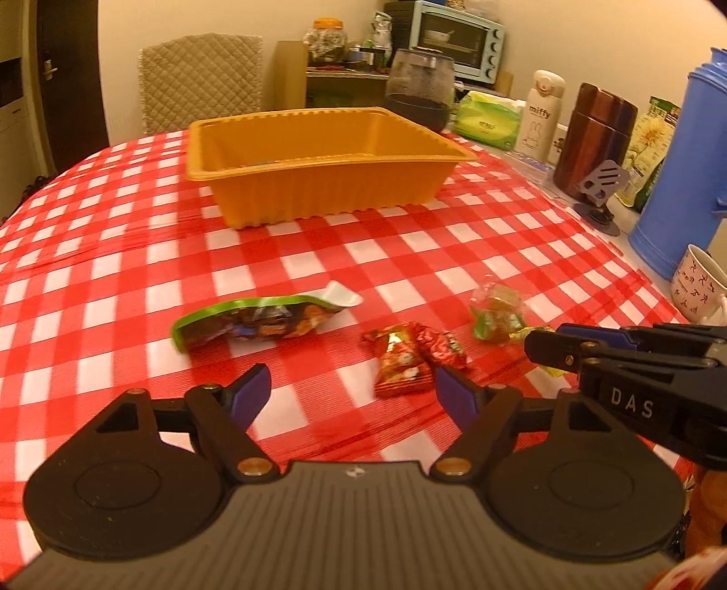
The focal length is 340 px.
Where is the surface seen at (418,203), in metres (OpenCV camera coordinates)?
(0.069, -0.090, 0.354)

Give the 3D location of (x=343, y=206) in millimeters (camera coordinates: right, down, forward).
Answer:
(-10, -76, 316)

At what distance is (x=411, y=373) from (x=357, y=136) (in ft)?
1.22

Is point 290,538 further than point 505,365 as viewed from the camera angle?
No

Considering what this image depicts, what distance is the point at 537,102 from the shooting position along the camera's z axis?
463 mm

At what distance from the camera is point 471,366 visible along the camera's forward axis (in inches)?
8.00

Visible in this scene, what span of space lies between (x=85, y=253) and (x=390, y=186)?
305 millimetres

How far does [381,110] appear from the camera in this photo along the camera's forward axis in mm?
443

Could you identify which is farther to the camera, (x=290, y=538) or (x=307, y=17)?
(x=307, y=17)

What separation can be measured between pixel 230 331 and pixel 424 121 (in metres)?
0.53

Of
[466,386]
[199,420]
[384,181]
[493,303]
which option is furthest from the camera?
[384,181]

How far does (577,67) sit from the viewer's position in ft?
2.75

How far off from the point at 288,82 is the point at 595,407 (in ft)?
4.18

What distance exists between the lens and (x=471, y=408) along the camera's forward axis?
10.0 cm

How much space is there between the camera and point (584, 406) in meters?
0.08

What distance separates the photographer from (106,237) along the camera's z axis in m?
0.27

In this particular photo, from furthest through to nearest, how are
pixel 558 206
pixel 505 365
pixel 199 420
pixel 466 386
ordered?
pixel 558 206
pixel 505 365
pixel 466 386
pixel 199 420

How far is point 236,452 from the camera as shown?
0.06m

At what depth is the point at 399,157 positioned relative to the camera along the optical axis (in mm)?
280

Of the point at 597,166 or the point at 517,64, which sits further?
the point at 517,64

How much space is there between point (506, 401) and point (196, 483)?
81mm

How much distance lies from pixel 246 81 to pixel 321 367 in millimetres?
1144

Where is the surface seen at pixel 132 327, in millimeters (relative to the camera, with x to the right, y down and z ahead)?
(-153, 29, 197)
